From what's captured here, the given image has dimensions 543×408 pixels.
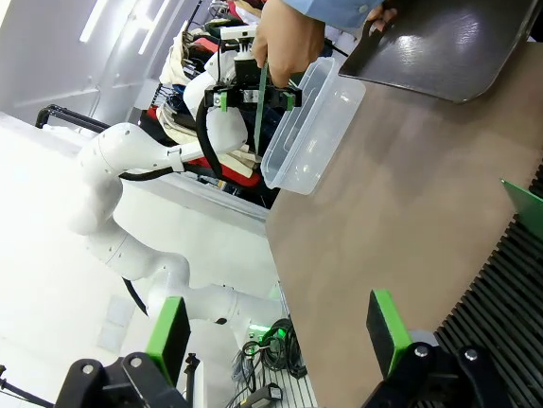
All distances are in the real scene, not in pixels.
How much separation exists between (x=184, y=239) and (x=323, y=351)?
5.456ft

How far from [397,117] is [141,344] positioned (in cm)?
240.7

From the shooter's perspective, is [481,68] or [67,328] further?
[67,328]

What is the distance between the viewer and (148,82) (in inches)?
227.38

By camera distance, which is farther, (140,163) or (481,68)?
(140,163)

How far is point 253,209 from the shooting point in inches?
94.63

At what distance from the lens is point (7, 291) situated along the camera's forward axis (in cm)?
193.1

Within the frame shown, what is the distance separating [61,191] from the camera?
5.836ft

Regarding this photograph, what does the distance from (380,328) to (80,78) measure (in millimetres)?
3856

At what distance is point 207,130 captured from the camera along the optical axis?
0.638m

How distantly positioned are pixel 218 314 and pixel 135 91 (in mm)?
5552

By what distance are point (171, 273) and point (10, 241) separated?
169.3 cm

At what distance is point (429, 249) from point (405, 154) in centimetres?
18.3

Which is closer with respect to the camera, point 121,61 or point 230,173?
point 230,173

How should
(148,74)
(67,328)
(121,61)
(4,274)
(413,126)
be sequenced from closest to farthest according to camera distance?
1. (413,126)
2. (4,274)
3. (67,328)
4. (121,61)
5. (148,74)

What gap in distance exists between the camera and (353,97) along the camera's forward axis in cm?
71.5

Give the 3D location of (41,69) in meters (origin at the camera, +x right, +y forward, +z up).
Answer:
(-1.869, 2.183, 1.088)

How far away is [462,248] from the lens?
34.1 centimetres

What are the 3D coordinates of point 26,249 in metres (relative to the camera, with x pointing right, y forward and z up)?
(-1.615, 1.845, -0.301)

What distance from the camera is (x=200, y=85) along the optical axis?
0.634 meters

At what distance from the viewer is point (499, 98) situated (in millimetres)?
348

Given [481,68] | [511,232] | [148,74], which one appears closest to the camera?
[511,232]

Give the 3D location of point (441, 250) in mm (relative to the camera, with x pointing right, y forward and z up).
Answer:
(202, 371, -55)
